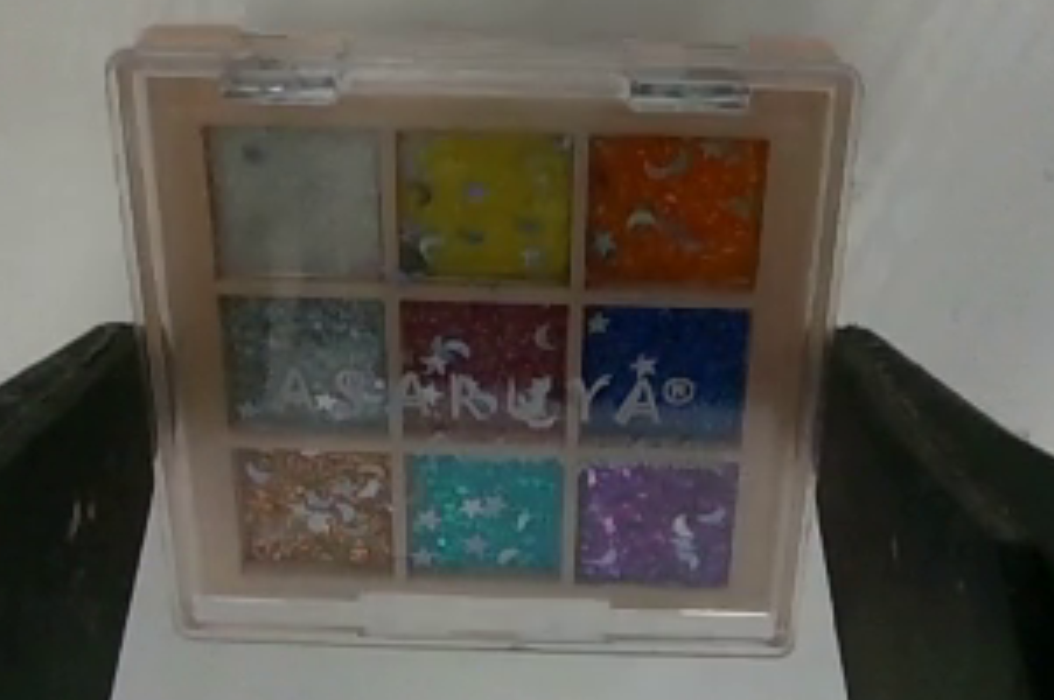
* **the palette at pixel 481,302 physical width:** 2.8in.
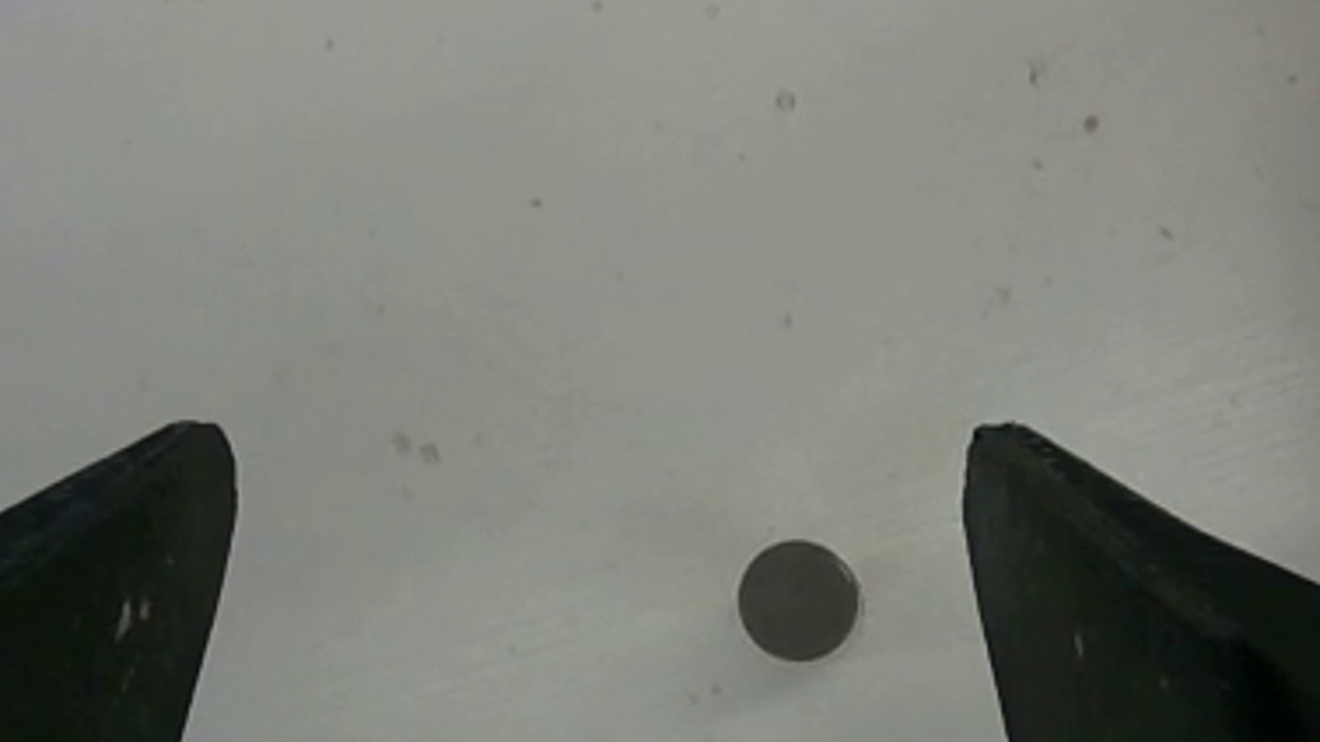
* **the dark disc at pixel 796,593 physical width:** 1.1in.
